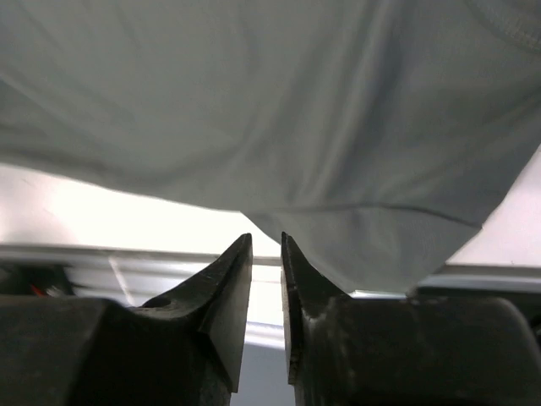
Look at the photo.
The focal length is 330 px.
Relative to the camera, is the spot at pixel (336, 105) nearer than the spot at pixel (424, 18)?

nope

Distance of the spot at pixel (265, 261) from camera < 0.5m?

yep

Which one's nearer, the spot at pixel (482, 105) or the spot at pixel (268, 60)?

the spot at pixel (482, 105)

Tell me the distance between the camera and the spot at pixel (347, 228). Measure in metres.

0.243m

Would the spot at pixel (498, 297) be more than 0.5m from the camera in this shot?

nope

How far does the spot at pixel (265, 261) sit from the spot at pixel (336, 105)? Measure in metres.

0.144m

